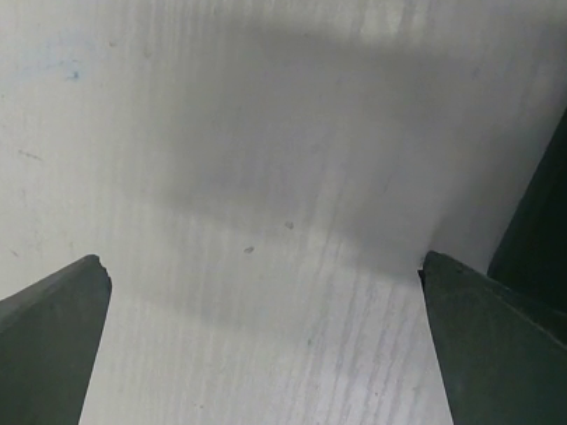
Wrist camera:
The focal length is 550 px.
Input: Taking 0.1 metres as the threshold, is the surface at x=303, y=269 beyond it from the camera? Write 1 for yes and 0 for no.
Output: 1
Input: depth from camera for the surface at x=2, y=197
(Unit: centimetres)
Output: About 20.1 centimetres.
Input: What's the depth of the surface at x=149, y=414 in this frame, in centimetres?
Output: About 21.7 centimetres.
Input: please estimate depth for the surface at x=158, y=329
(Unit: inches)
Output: About 7.8 inches.
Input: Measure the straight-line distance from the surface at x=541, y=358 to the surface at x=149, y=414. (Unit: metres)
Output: About 0.170 metres.
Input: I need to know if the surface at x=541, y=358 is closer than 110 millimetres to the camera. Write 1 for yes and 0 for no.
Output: 1
